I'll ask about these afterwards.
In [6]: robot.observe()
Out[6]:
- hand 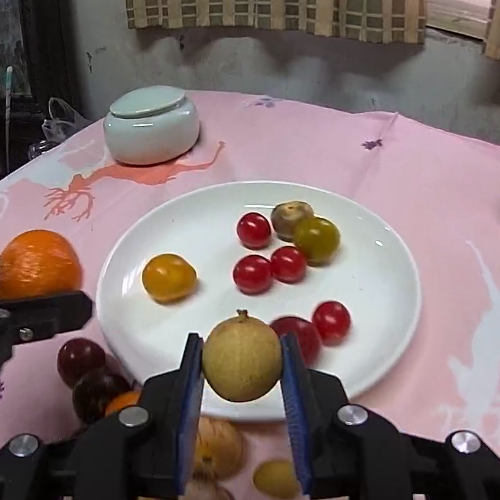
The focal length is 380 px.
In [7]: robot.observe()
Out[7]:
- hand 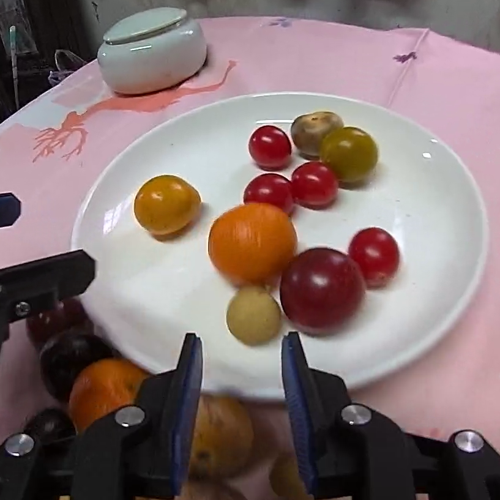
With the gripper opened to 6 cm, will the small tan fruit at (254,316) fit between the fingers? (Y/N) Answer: Y
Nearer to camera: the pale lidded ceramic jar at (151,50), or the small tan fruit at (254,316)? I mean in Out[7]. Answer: Looks like the small tan fruit.
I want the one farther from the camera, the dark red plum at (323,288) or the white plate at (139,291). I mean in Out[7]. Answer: The more distant is the white plate.
